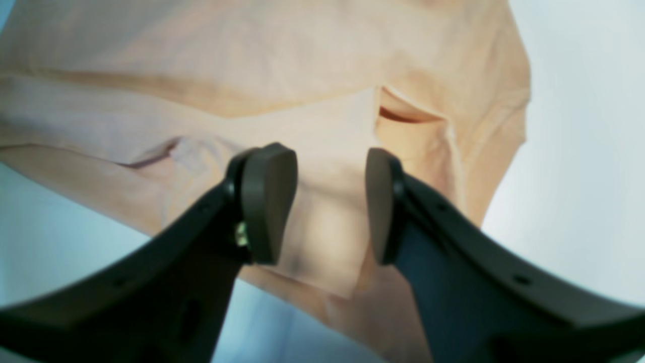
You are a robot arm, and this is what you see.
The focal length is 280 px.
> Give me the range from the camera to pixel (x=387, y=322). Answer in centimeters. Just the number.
17.3
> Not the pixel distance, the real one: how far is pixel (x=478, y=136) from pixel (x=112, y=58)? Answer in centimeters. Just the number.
34.4
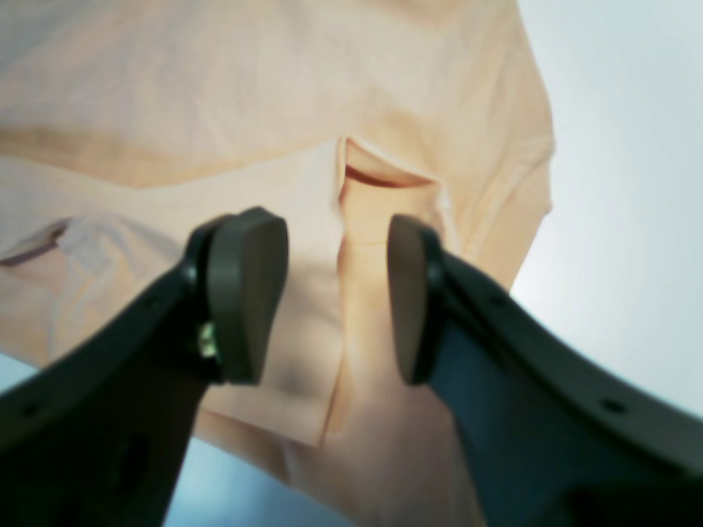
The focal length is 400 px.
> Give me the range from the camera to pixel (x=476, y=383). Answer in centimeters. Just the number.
7.8
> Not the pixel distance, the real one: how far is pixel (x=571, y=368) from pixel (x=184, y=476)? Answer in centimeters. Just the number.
19.7
